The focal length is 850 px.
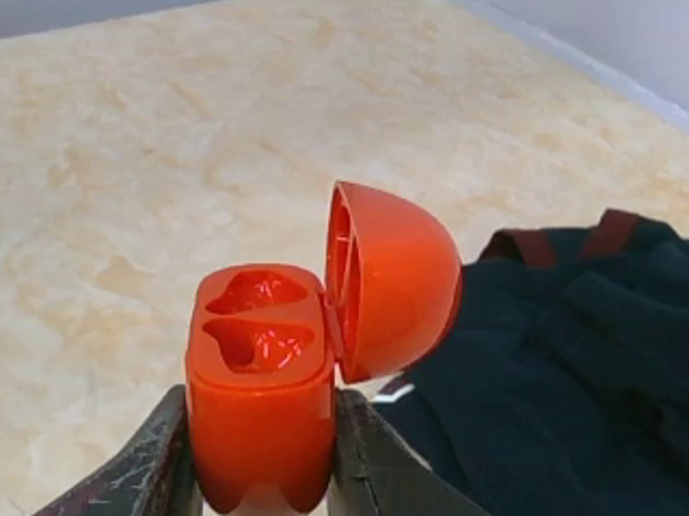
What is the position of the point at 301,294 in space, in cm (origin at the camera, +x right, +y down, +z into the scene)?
(-0.7, 0.6, 13.5)

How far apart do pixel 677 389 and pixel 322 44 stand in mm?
477

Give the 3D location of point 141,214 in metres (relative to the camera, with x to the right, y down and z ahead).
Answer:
(-0.125, -0.026, 0.516)

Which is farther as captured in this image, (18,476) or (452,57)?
(452,57)

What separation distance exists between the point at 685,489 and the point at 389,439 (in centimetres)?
29.9

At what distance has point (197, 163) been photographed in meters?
0.570

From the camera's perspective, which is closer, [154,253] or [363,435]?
[363,435]

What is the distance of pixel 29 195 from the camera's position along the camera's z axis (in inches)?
20.45

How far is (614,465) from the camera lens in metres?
0.369

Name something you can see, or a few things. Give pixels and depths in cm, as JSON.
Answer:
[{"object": "red charging case", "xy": [260, 383], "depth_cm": 10.7}]

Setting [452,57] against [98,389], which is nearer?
[98,389]

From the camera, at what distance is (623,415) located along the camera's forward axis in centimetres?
37.5

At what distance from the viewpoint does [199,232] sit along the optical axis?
50.9 cm

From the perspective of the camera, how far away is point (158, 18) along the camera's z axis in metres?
0.748

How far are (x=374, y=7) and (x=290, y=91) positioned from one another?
203mm

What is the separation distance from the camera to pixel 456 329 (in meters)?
0.403

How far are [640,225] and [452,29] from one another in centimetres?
40.1

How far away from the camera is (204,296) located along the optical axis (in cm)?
13.4
